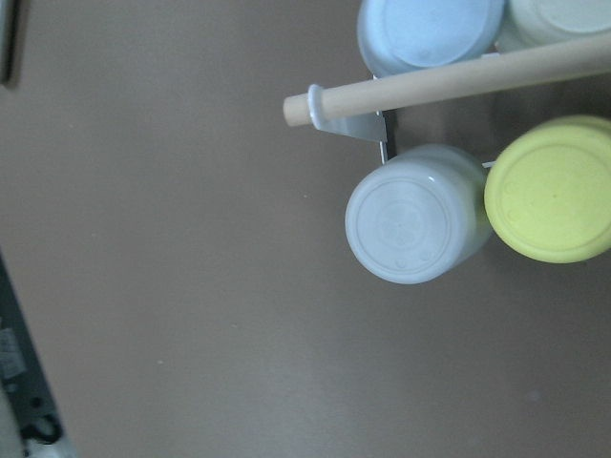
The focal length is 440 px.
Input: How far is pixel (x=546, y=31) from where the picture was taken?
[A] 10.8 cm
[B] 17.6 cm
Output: B
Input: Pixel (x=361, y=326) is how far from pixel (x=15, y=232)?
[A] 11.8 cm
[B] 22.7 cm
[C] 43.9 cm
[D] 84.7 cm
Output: C
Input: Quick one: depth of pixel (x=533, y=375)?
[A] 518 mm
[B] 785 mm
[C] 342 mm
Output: C
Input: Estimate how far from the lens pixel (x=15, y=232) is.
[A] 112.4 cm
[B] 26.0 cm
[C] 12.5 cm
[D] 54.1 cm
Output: D
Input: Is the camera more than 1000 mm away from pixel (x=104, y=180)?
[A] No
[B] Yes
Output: A
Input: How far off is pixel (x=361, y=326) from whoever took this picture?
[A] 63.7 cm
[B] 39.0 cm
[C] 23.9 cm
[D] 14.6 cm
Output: B
